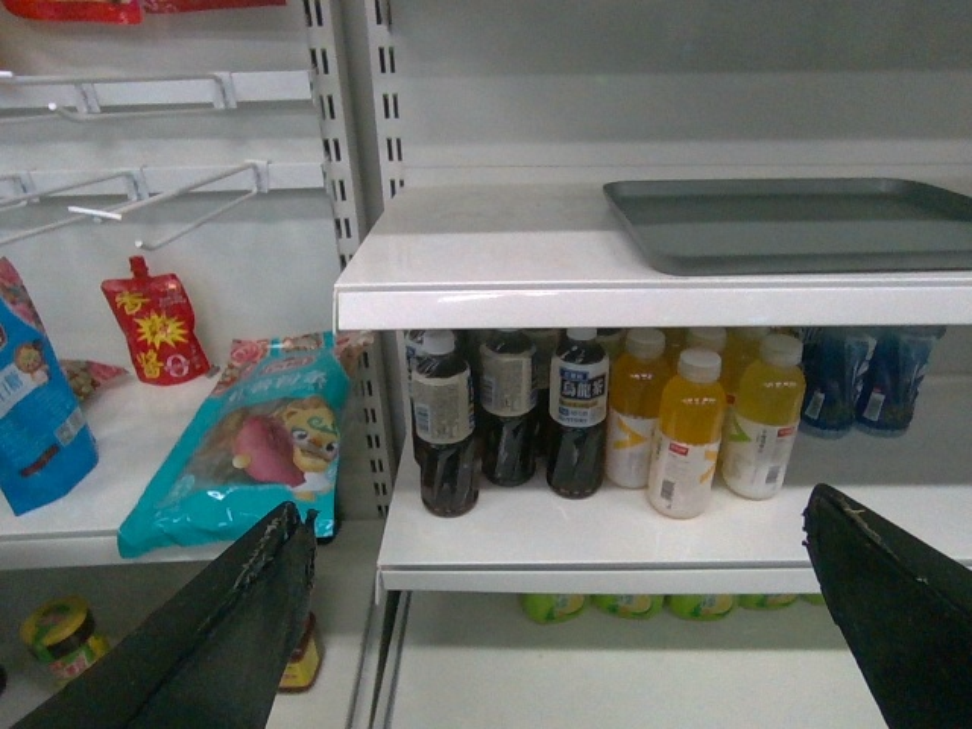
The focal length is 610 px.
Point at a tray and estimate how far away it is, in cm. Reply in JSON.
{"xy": [676, 211], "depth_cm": 62.4}
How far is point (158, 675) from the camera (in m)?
0.064
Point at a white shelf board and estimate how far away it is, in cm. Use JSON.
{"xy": [460, 257], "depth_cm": 53.3}
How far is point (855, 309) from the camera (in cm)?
46.5
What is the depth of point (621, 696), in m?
0.769
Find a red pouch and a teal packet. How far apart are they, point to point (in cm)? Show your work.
Red pouch: pixel (149, 304), depth ~ 79.6 cm
Teal packet: pixel (258, 447), depth ~ 63.2 cm
Gap in the image plane ~ 26.5 cm
Depth gap = 79.6 - 63.2 = 16.4 cm
Total distance = sqrt(gap in the image plane**2 + depth gap**2) = sqrt(26.5**2 + 16.4**2) = 31.2 cm
